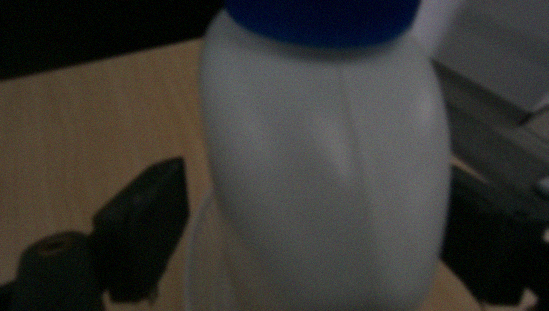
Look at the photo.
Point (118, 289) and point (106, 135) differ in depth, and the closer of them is point (118, 289).
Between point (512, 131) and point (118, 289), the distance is 162.3 centimetres.
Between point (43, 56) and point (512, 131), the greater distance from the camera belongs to point (512, 131).
